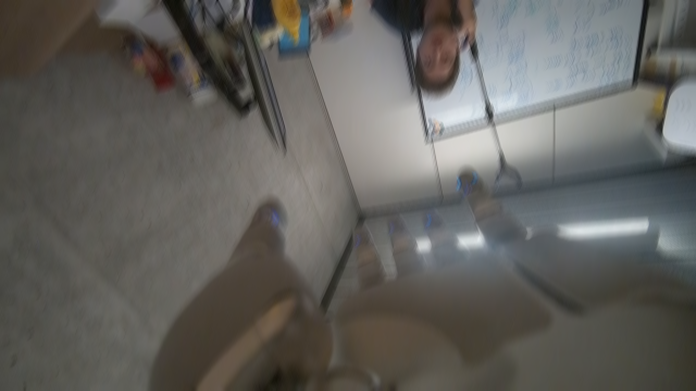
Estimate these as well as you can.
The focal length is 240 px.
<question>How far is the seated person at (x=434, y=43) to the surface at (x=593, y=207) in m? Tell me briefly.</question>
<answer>Straight line: 1.71 m.</answer>
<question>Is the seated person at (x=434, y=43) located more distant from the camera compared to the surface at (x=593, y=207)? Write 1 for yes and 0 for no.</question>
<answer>0</answer>
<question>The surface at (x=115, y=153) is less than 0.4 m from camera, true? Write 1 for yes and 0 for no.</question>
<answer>0</answer>
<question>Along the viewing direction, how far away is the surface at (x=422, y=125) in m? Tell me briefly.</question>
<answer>Close to 2.16 m.</answer>
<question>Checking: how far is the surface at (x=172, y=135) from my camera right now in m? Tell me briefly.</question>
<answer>I'd estimate 1.04 m.</answer>
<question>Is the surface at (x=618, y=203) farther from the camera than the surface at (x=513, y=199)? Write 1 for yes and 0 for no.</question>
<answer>0</answer>
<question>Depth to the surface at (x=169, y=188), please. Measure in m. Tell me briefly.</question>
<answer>1.00 m or so.</answer>
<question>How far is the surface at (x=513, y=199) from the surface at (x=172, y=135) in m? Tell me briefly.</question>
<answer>Best guess: 2.45 m.</answer>
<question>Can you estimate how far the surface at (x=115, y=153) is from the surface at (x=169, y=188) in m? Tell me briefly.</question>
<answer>My estimate is 0.19 m.</answer>
